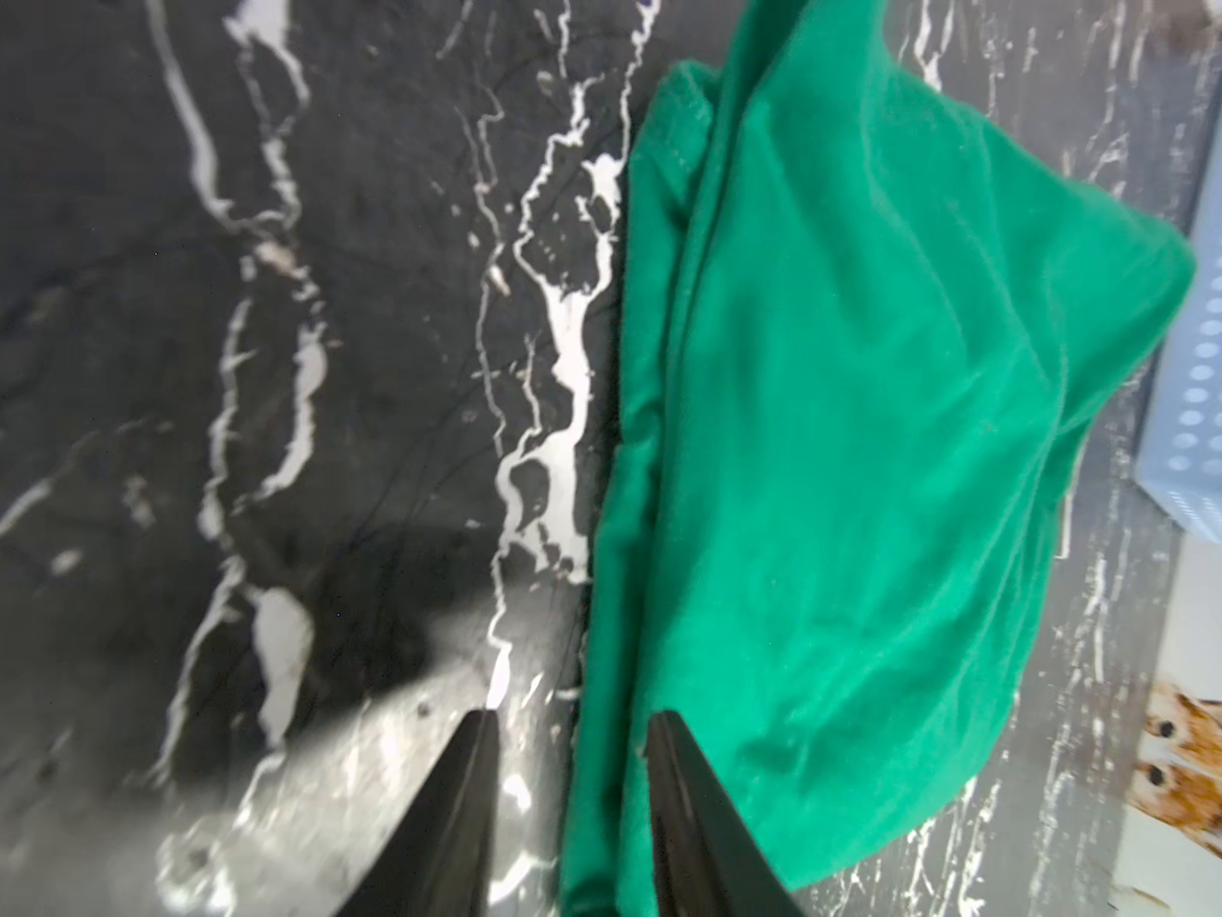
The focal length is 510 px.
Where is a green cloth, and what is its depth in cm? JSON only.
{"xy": [897, 307], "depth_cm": 12.5}
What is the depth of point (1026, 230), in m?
0.148
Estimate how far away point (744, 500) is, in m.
0.122
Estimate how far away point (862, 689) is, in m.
0.152
